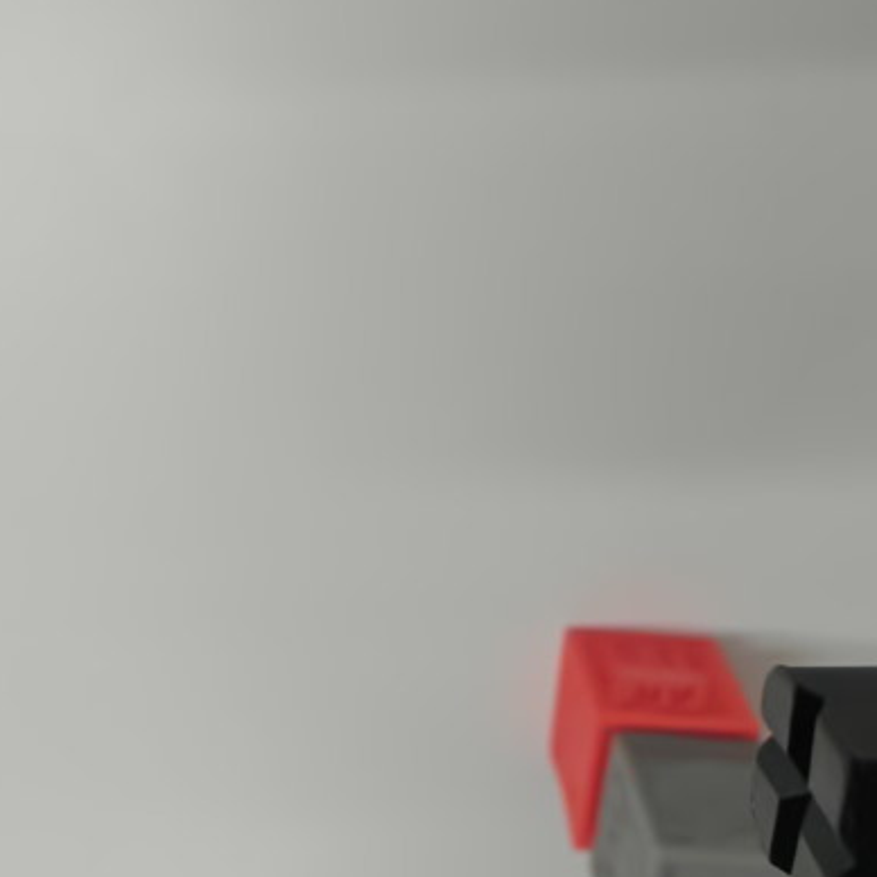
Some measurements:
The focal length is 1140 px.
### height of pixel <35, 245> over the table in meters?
0.000 m

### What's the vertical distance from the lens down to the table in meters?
0.374 m

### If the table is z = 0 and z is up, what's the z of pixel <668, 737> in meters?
0.052 m

